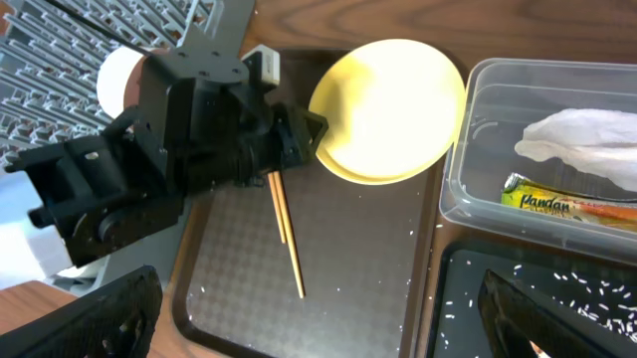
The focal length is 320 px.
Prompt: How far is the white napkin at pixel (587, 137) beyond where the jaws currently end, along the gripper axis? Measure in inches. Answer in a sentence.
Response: Ignoring sideways offset, the white napkin at pixel (587, 137) is ahead of the fingertips along the gripper's axis by 9 inches.

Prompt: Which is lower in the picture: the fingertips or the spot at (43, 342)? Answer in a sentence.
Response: In the picture, the spot at (43, 342) appears lower than the fingertips.

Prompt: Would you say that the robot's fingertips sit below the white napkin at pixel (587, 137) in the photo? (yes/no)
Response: Yes.

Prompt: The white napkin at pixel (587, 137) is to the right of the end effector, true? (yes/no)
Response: Yes.

